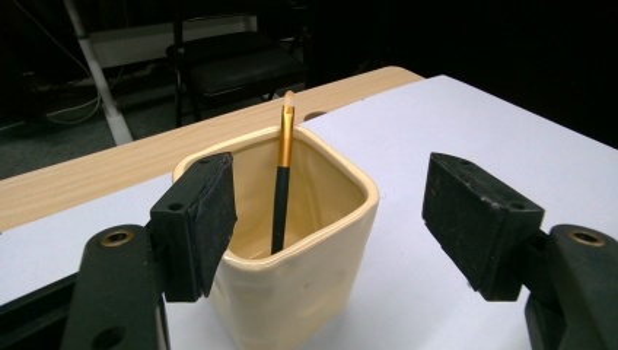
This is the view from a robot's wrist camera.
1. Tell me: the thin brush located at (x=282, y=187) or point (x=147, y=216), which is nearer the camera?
the thin brush located at (x=282, y=187)
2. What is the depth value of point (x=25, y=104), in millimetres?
1314 millimetres
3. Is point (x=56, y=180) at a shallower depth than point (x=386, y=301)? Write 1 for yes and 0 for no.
0
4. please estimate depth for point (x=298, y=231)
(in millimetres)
236 millimetres
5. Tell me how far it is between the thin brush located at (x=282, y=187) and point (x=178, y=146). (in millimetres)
246 millimetres
